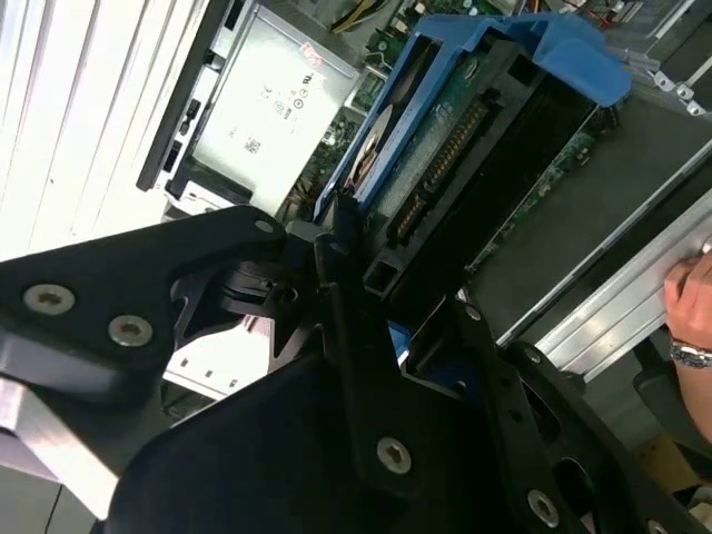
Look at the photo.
Prompt: Is the separation between the spot at (49, 150) and the camera under 20 cm? Yes or no?
Response: no

Prompt: Find the distance between the spot at (693, 135) and the spot at (309, 282). Measure in centimetres. Number only.
Response: 35.6

Prompt: Find the distance between the spot at (96, 315) and the camera. Measure in centimetres. Number only.
Response: 7.0

Prompt: I need to know which of the spot at (309, 282) and the spot at (693, 135) is farther from the camera.
Response: spot at (693, 135)

Prompt: Tell me the distance from the viewpoint to the spot at (317, 22). Measure in centimetres. Number only.
Response: 40.7

Prompt: So how far away from us is the spot at (92, 398) in this picture? Measure in centimetres. Number only.
Response: 6.6

Prompt: Let me know the depth of the spot at (260, 424). Measure in centimetres. Number only.
Response: 6.8

